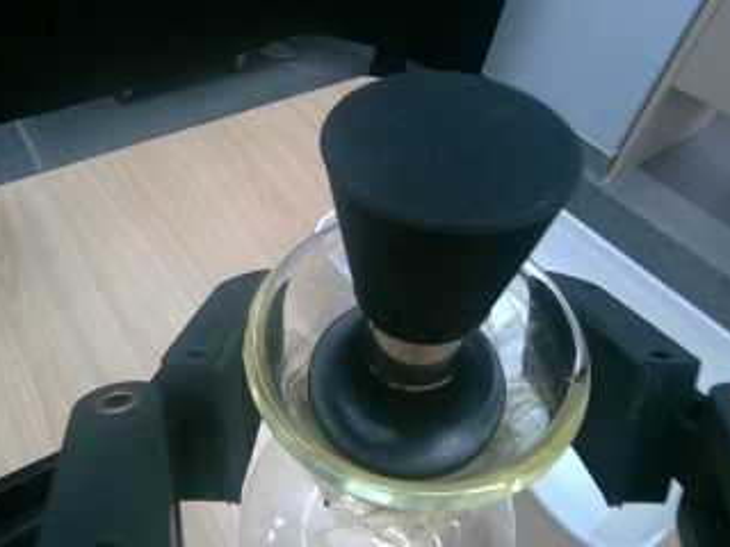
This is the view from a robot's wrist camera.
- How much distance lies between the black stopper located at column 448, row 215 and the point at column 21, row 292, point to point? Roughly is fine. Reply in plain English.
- It comes to 447 mm.
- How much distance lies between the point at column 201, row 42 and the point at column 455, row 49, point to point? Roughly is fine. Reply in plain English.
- It comes to 874 mm.
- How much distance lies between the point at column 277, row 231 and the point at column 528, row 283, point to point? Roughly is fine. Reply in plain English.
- It comes to 393 mm.
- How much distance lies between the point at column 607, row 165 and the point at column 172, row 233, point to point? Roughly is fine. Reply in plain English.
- It comes to 1491 mm.
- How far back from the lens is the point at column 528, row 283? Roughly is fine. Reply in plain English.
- Roughly 78 mm.
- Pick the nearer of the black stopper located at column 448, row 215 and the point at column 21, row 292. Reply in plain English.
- Pretty sure it's the black stopper located at column 448, row 215.
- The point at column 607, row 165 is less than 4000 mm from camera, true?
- yes
